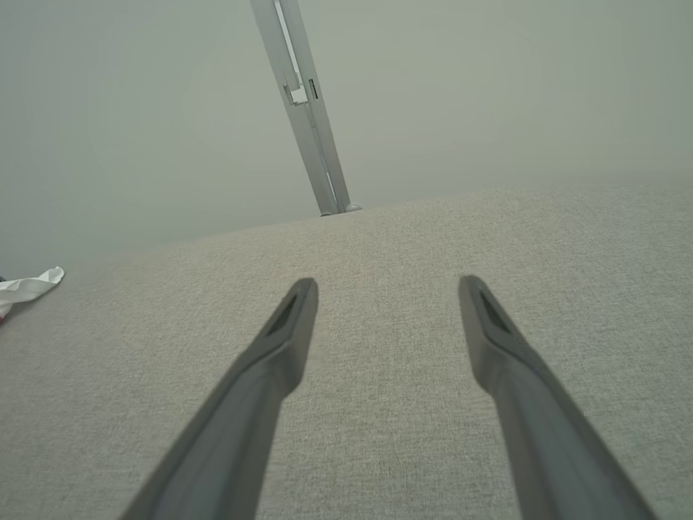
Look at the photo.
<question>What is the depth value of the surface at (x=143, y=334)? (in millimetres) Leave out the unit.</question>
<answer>332</answer>
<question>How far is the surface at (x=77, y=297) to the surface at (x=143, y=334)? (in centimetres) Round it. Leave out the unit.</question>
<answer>17</answer>
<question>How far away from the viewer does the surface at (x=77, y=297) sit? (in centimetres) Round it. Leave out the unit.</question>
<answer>44</answer>
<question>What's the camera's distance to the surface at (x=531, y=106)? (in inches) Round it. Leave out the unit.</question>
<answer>25</answer>
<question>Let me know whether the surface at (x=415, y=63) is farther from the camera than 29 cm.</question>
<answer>yes</answer>
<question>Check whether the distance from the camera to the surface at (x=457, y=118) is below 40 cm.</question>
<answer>no</answer>
